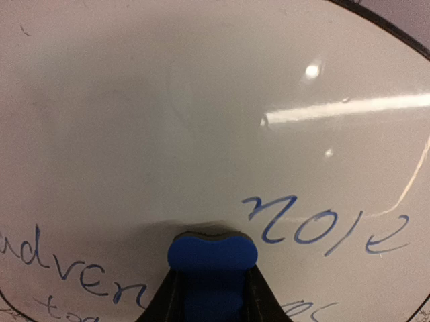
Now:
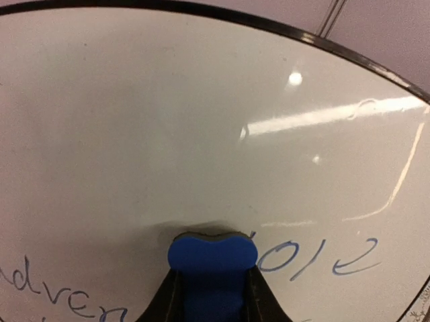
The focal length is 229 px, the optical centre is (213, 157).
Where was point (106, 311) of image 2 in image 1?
[122, 288]
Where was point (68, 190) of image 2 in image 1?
[94, 148]
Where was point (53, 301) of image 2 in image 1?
[63, 277]
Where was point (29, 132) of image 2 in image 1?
[56, 85]
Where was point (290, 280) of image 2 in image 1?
[321, 255]
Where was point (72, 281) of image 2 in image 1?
[87, 253]
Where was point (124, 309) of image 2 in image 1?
[143, 286]
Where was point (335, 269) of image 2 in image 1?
[364, 247]
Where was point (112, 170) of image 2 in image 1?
[147, 125]
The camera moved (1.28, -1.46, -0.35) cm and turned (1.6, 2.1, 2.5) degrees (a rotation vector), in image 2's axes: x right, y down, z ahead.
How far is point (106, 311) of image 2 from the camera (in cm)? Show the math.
Same point in image 1: (122, 288)
Lens distortion: too large to triangulate
Estimated depth ≈ 10.6 cm
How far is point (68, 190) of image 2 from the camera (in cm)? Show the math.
Same point in image 1: (94, 148)
Lens distortion: too large to triangulate
Estimated depth ≈ 9.0 cm
